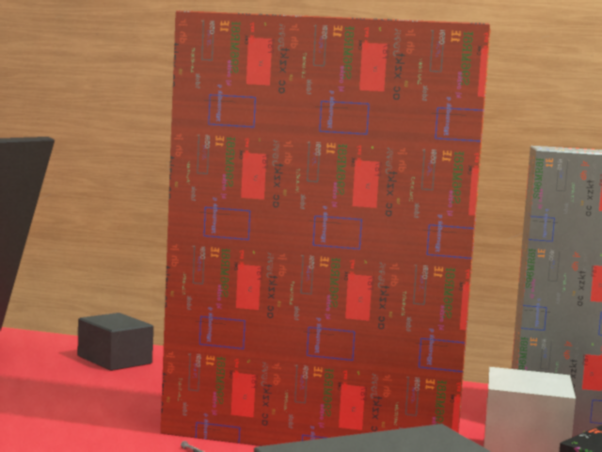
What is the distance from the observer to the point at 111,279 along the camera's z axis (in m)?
1.17

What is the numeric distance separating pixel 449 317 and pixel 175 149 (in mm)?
208

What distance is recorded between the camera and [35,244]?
1185 millimetres

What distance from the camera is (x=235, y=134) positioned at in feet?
2.12

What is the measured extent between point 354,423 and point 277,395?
0.175ft

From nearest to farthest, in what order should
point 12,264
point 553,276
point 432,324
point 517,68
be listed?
point 432,324 → point 553,276 → point 12,264 → point 517,68

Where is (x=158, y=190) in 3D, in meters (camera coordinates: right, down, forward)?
(-0.163, -0.040, 1.141)

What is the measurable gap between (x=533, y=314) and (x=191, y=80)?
0.962ft

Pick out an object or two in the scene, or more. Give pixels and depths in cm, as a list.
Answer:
- box (319, 224): 64.2 cm

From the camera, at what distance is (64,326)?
118.9 centimetres

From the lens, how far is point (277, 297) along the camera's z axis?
25.73 inches

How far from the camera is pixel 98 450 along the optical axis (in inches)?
25.43

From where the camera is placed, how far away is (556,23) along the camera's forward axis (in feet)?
3.34

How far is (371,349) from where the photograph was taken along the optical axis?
0.65 m

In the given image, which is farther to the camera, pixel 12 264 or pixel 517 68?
pixel 517 68

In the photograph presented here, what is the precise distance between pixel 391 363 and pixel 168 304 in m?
0.15

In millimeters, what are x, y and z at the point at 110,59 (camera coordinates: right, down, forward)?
(-217, -189, 1135)

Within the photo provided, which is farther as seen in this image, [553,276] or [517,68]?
[517,68]
